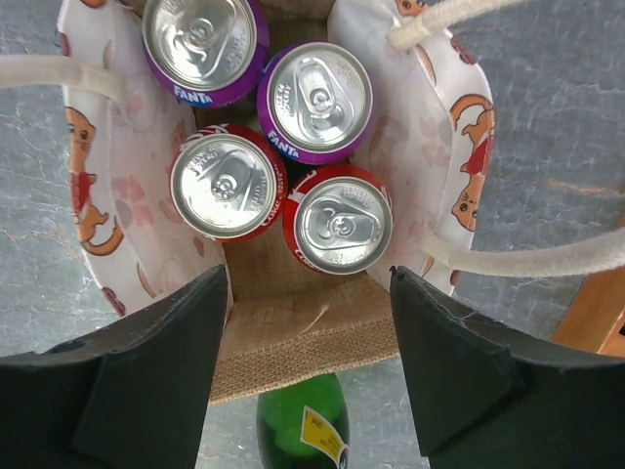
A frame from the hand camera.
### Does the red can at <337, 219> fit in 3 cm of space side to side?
nope

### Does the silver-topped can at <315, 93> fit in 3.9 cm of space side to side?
nope

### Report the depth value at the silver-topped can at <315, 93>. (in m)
0.194 m

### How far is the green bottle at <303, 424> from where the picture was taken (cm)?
23.9 cm

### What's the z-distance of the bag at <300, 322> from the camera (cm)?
23.4 cm

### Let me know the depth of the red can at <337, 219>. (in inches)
8.1 in

